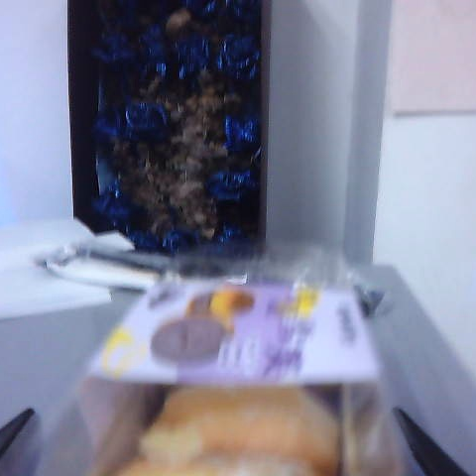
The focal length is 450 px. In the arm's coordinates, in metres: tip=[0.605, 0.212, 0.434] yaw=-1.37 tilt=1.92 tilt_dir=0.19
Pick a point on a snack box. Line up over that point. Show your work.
Snack box: pixel (280, 379)
Where the gripper would land: (213, 412)
Gap right in the picture ≈ 0.015 m
Gap up in the picture ≈ -0.002 m
Picture right, in the arm's axes = (cos(yaw), sin(yaw)) = (cos(-1.37), sin(-1.37)) = (0.199, -0.980)
Picture up, in the arm's axes = (-sin(yaw), cos(yaw)) = (0.980, 0.199)
Move = gap right × picture right + gap up × picture up = 0.015 × (0.199, -0.980) + (-0.002) × (0.980, 0.199) = (0.001, -0.015) m
Goal = tip + move = (0.605, 0.212) + (0.001, -0.015) = (0.606, 0.197) m
Length of the move = √(0.001² + (-0.015)²) = 0.015 m
Lined up already (within 0.02 m)? 0.015 < 0.02, so yes
